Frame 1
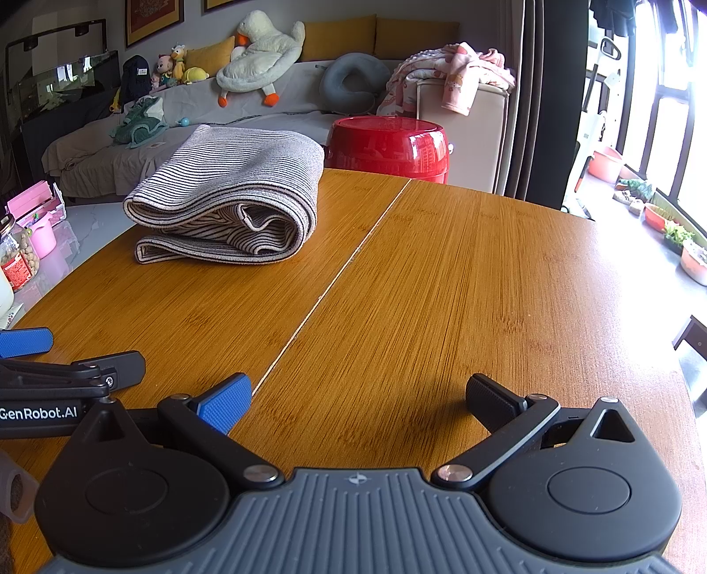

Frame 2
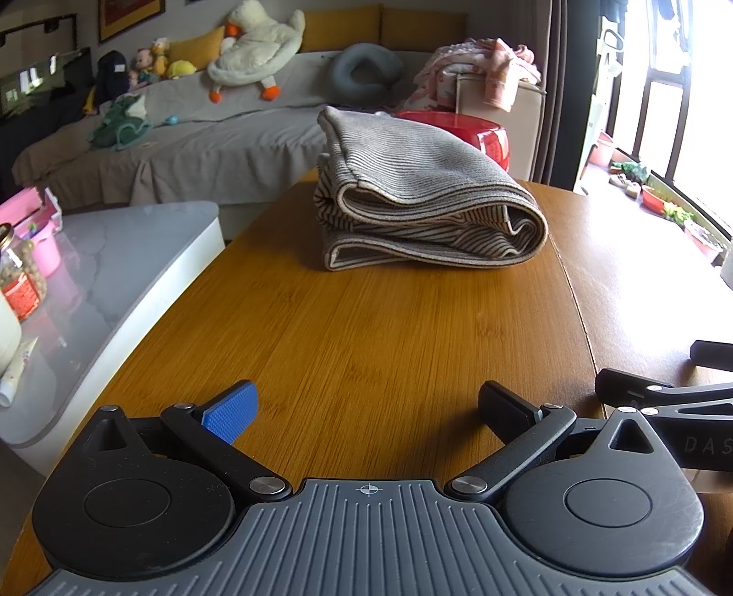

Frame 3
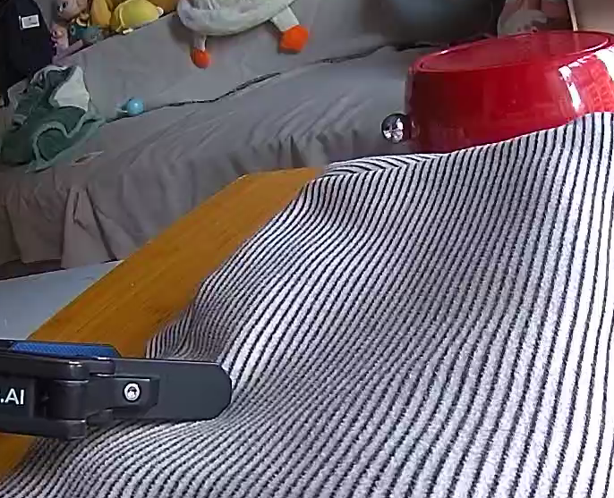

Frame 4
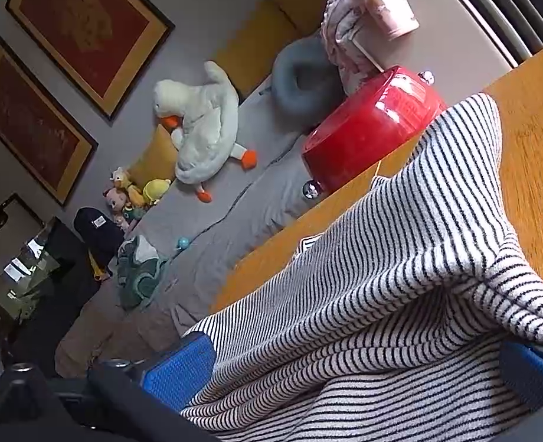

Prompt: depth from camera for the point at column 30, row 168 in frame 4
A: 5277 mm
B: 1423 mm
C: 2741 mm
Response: C

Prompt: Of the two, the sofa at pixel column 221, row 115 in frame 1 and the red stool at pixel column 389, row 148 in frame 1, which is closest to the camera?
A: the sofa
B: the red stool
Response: B

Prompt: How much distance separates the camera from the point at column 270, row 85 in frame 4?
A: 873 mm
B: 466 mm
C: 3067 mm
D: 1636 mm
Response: D

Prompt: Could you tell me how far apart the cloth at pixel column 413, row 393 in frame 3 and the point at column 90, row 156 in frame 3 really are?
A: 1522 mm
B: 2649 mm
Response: A

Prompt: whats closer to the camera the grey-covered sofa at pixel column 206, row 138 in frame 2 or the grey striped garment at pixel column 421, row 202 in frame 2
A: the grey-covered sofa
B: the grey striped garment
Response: B

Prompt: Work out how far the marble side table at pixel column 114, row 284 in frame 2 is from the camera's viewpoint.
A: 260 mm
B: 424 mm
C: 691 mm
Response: B

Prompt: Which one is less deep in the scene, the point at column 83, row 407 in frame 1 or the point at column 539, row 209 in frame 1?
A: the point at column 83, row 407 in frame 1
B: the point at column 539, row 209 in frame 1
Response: A

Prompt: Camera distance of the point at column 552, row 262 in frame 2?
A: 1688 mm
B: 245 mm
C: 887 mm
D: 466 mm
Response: B

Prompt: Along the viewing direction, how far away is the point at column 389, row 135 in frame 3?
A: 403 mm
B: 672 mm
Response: B

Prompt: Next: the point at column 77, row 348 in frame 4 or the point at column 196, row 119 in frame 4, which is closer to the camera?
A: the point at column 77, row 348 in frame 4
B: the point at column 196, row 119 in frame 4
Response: B

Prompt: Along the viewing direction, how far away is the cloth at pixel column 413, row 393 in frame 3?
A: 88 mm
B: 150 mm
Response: B

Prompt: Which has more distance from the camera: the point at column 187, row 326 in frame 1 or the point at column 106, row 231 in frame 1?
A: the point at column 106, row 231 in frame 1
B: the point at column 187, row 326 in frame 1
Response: A

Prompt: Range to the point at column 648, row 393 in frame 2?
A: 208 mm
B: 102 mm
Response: B

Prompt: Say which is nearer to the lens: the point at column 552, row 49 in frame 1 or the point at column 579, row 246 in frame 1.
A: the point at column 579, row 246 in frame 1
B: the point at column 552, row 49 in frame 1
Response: A

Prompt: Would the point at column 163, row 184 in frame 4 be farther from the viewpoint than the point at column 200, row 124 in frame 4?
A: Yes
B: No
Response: A

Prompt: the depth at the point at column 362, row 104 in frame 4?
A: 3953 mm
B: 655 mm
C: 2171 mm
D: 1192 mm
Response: B

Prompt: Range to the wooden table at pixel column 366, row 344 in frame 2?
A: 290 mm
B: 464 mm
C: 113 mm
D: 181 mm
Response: D

